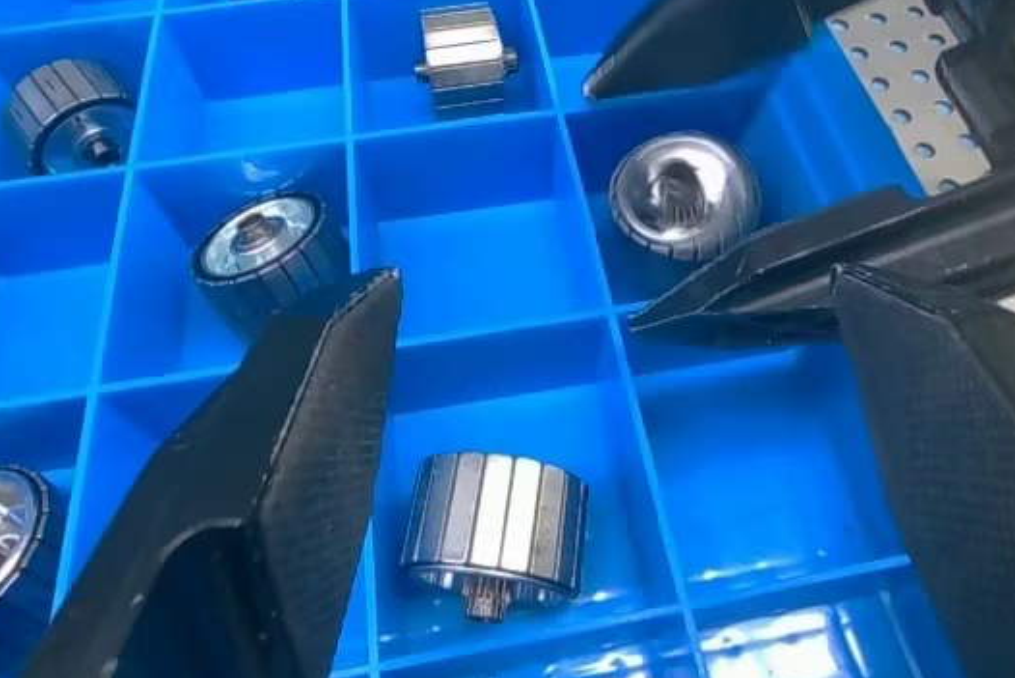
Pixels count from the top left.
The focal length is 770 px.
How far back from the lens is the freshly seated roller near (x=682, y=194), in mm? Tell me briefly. The freshly seated roller near (x=682, y=194) has a depth from the camera of 186 mm.
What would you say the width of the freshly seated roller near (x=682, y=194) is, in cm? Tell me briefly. The physical width of the freshly seated roller near (x=682, y=194) comes out to 3.5 cm.
